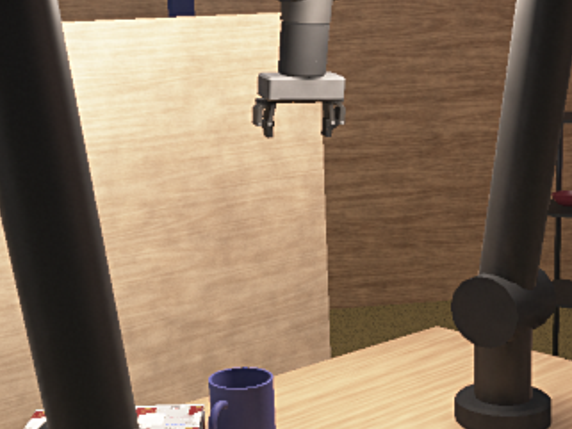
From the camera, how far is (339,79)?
1356 millimetres

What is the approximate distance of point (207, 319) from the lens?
1.711 meters

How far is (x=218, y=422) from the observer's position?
3.667ft

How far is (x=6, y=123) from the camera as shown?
65.1 centimetres

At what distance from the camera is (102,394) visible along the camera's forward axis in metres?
0.710

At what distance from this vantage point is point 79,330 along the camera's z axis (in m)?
0.693
